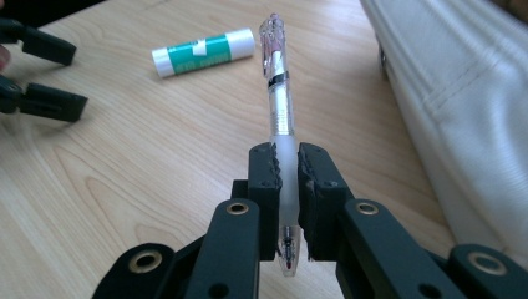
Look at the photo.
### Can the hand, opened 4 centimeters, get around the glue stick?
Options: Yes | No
Yes

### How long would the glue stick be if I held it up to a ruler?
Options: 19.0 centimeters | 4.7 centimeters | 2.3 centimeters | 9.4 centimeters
9.4 centimeters

